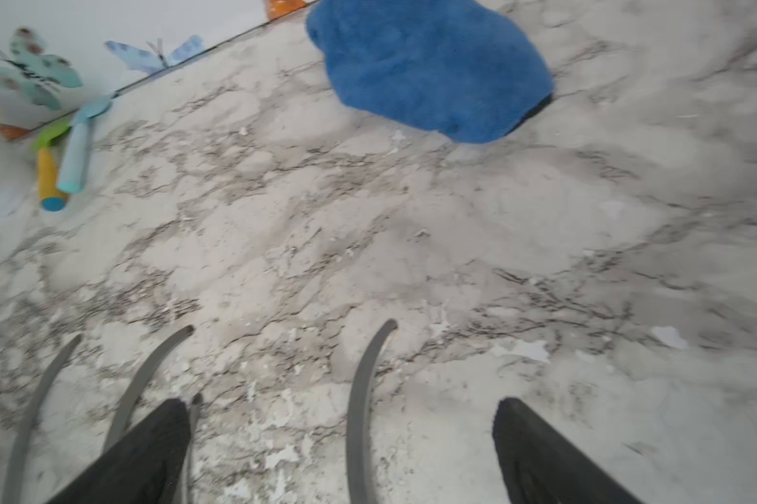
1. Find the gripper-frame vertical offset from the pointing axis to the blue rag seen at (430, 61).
The up/down move of the end effector in its own frame that lines it up with the blue rag seen at (430, 61) is 9.0 centimeters up.
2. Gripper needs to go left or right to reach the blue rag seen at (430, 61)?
Confirmed: right.
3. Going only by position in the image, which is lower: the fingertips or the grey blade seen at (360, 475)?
In the image, the grey blade seen at (360, 475) appears lower than the fingertips.
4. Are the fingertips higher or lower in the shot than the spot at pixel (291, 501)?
In the shot, the fingertips appear higher than the spot at pixel (291, 501).
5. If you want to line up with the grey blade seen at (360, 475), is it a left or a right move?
Right.
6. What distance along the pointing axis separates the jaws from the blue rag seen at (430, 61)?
The blue rag seen at (430, 61) is 24.5 centimeters ahead.
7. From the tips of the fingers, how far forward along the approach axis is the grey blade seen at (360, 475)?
Approximately 6.3 centimeters.
